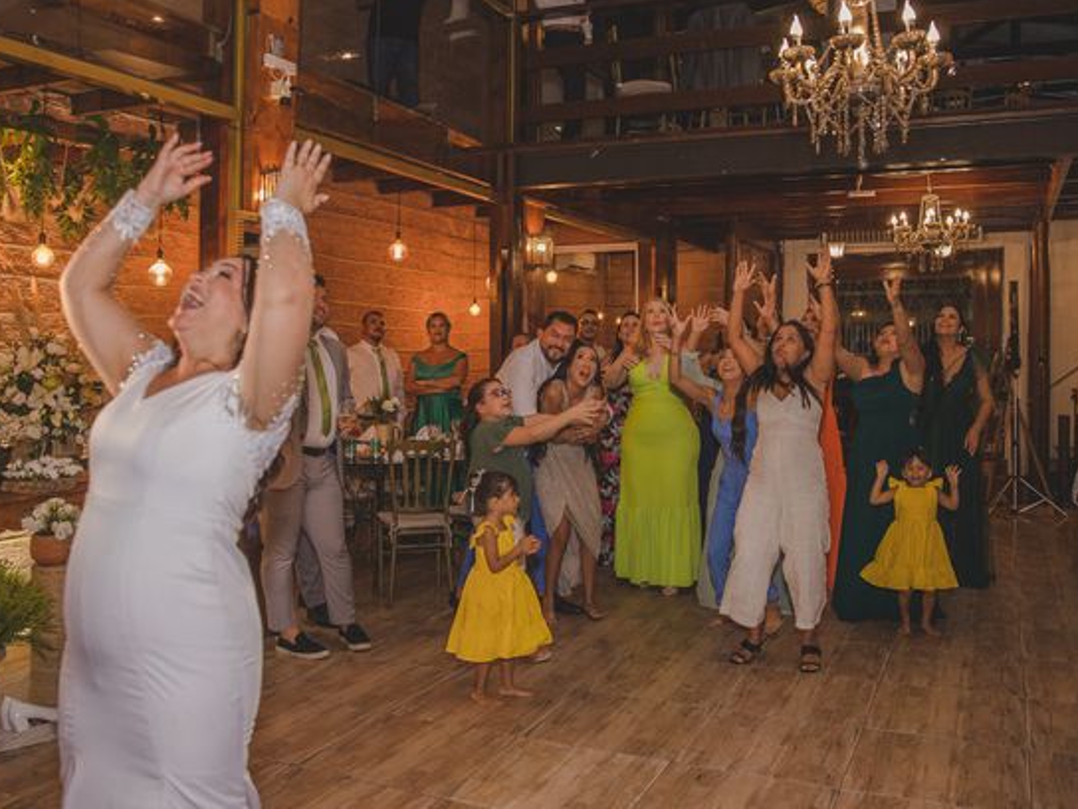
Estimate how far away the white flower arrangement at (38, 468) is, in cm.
468.8
